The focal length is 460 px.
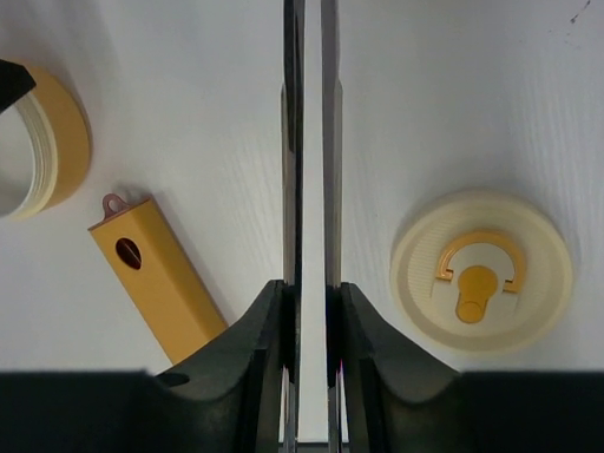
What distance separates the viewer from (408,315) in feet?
1.08

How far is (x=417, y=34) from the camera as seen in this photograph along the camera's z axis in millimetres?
278

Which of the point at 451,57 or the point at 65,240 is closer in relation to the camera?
the point at 451,57

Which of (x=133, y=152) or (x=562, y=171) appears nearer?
(x=562, y=171)

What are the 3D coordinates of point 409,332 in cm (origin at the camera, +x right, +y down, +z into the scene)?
(8.2, 8.0, 34.5)

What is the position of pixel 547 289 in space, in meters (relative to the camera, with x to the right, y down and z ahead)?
(0.162, 0.042, 0.296)

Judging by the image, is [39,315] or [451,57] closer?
[451,57]

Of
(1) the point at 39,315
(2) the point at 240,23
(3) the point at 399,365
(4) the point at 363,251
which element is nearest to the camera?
(3) the point at 399,365

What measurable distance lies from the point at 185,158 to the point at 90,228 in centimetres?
9.3

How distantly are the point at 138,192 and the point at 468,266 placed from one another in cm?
25.1

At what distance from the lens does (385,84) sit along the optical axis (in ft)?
0.96

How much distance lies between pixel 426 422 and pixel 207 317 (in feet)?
1.10

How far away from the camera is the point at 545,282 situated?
29.5 centimetres

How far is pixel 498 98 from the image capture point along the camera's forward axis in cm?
27.7

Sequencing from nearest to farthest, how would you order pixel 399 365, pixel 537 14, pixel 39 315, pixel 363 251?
1. pixel 399 365
2. pixel 537 14
3. pixel 363 251
4. pixel 39 315

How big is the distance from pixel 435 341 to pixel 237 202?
17.8 centimetres

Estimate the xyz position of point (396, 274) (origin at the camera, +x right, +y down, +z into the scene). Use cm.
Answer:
(6.6, 3.3, 32.0)

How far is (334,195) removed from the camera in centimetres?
32.3

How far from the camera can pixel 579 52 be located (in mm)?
258

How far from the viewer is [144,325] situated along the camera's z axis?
40.4 cm

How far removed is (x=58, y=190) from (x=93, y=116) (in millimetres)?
61

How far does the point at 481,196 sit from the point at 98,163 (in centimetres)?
28.4

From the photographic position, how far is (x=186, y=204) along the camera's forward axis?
35.6 centimetres
